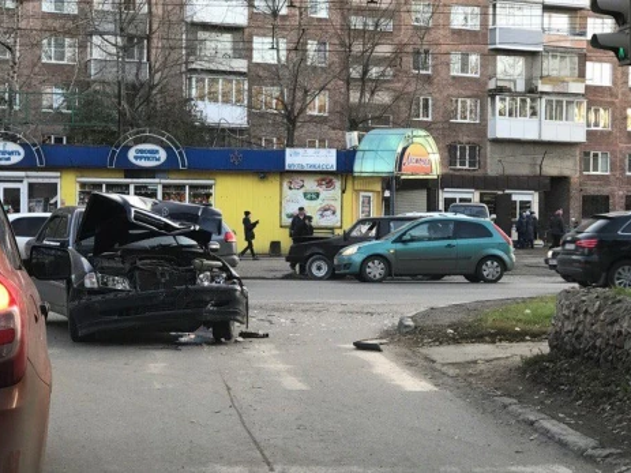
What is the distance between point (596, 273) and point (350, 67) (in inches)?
1447

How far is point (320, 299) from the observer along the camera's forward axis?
19034 mm

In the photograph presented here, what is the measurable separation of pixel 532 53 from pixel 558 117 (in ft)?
13.9

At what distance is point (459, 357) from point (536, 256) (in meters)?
30.3

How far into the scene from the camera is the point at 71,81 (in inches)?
1955

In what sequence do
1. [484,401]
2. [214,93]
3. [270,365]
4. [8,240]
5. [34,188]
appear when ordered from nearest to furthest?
[8,240]
[484,401]
[270,365]
[34,188]
[214,93]

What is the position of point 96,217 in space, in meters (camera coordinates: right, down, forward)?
(-2.59, -0.23, 12.17)

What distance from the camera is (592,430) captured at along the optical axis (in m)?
7.22

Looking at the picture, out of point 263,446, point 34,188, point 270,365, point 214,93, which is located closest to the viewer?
point 263,446

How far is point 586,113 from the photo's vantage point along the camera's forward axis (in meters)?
64.8

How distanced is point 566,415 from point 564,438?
0.82 meters

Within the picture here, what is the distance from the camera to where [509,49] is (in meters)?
61.4

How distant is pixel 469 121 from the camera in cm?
6164

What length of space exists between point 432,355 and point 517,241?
3796cm

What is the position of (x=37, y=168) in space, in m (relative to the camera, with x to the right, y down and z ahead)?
(-9.62, -2.36, 35.61)

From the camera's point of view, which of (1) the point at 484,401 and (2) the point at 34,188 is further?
(2) the point at 34,188

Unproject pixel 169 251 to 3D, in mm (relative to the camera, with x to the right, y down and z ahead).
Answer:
(-1742, 179, 12309)

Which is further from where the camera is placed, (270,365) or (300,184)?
(300,184)

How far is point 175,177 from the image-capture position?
36915 mm

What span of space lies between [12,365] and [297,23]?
54.7m

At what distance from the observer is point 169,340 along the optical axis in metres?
12.9

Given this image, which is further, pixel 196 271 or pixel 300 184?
pixel 300 184

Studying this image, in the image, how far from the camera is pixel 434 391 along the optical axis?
9.22 meters
